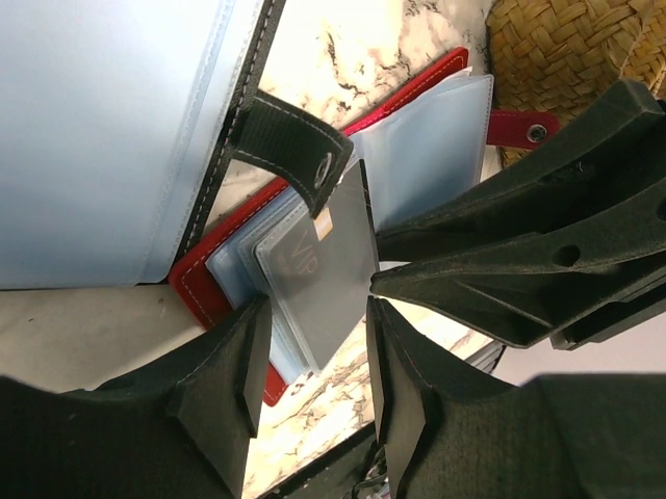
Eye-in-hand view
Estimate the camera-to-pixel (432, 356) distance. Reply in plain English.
Maybe 8.9 cm.
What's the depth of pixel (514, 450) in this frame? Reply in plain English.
Close to 4.1 cm.
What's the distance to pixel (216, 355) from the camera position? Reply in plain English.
Roughly 9.0 cm.
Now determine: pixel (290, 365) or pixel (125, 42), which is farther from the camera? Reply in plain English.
The more distant is pixel (290, 365).
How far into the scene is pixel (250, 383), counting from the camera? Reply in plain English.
Depth: 12.0 cm.
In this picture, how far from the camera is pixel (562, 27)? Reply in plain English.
Estimated at 17.2 cm.
